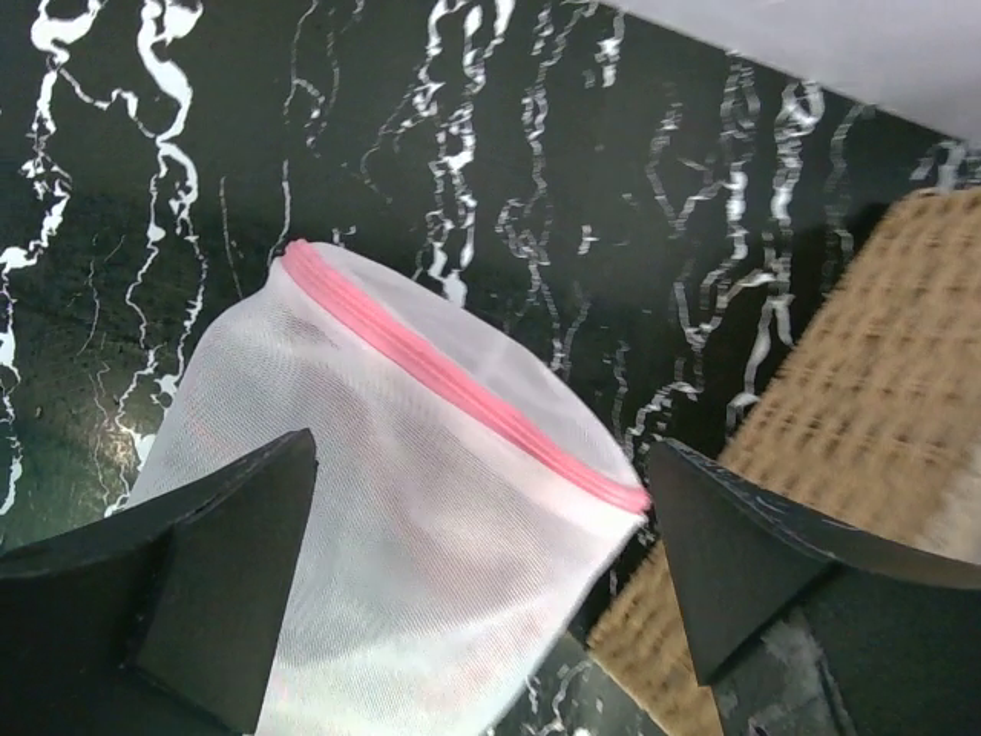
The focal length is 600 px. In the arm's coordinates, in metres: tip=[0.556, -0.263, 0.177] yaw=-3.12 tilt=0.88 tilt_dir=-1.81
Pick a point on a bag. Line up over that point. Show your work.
Bag: pixel (479, 499)
Spot straight below the gripper: (472, 444)
Gap right in the picture ≈ 0.003 m
Gap up in the picture ≈ -0.015 m
Picture right, in the arm's axes = (cos(yaw), sin(yaw)) = (cos(-3.12), sin(-3.12)) = (-1.000, -0.022)
Picture up, in the arm's axes = (-sin(yaw), cos(yaw)) = (0.022, -1.000)
Move = gap right × picture right + gap up × picture up = 0.003 × (-1.000, -0.022) + (-0.015) × (0.022, -1.000) = (-0.003, 0.015) m
Target = tip + move = (0.556, -0.263) + (-0.003, 0.015) = (0.553, -0.248) m
Length of the move = √((-0.003)² + 0.015²) = 0.015 m
Lined up to begin with (within 0.02 m)? 0.015 < 0.02, so yes
